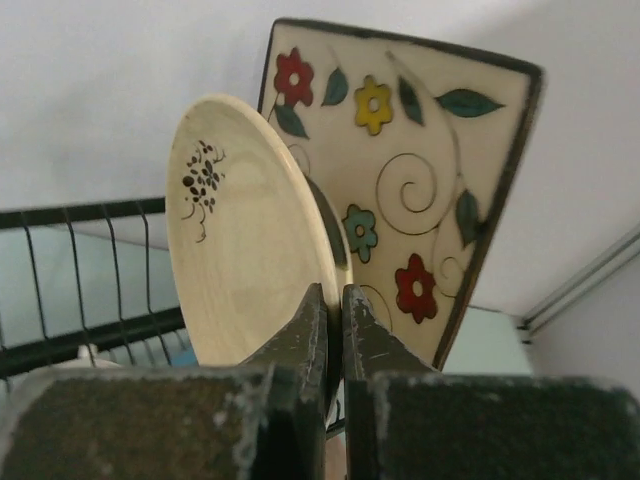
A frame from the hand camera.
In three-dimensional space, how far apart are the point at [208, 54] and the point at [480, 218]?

32 cm

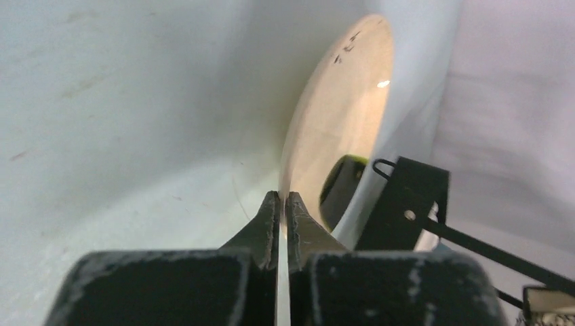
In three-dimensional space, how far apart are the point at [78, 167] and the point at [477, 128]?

53 cm

